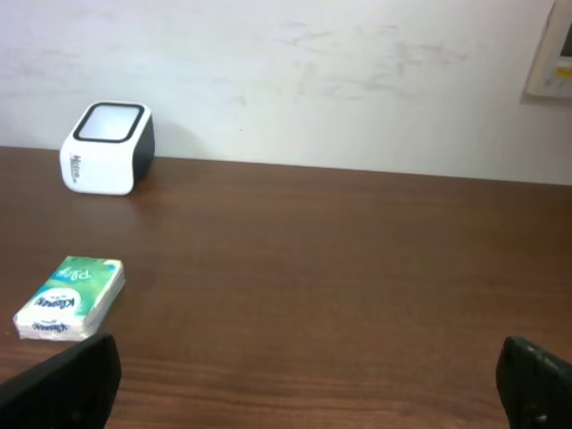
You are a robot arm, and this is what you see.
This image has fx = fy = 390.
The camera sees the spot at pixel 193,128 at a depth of 60.7 cm.
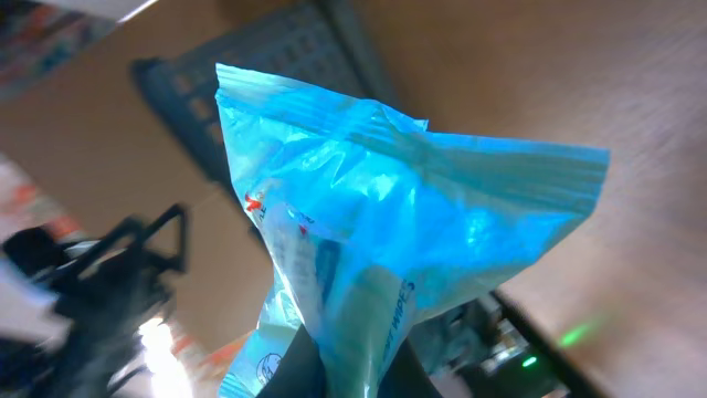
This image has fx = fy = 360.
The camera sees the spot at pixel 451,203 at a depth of 8.5 cm.
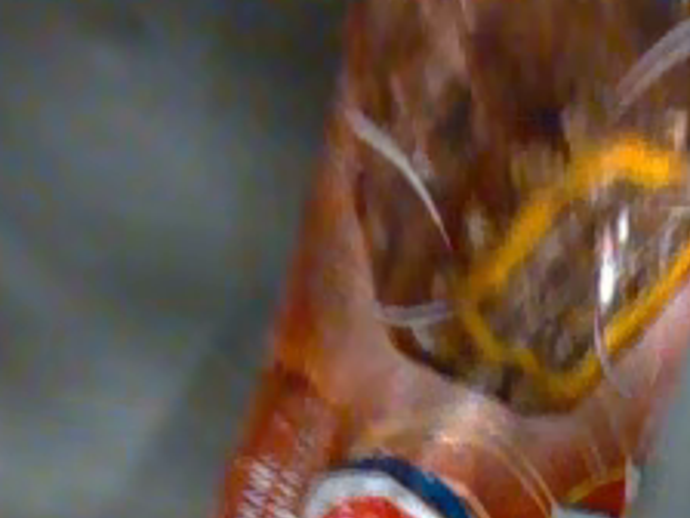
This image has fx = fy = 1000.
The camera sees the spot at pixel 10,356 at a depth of 12.9 cm.
